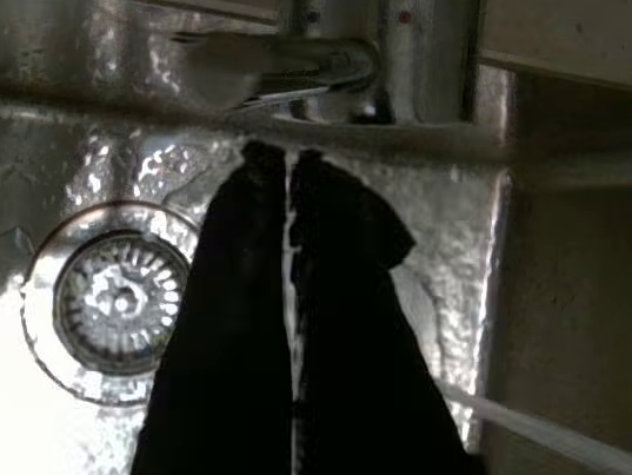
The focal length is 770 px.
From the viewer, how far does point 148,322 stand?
0.434 meters

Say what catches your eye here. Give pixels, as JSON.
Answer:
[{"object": "faucet lever", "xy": [266, 64]}]

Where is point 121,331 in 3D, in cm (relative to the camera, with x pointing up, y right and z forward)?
(-5.4, -11.2, 42.8)

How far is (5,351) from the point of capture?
40.3 centimetres

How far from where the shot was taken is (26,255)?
0.402m

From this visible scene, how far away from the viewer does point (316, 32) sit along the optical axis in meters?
0.160

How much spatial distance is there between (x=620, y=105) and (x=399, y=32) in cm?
18.7

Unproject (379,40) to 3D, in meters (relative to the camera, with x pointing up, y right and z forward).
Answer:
(0.039, 0.012, 0.157)

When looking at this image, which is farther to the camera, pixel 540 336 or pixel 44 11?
pixel 540 336

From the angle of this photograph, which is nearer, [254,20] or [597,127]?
[254,20]

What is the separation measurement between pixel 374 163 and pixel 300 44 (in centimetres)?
31.2

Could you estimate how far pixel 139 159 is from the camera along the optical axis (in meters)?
0.418

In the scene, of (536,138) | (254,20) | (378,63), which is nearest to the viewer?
(378,63)

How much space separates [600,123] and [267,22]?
18.6cm

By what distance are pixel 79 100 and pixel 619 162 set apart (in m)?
0.290

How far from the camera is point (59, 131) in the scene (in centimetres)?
40.1

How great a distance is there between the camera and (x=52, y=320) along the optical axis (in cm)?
41.2

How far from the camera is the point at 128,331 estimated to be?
16.91 inches
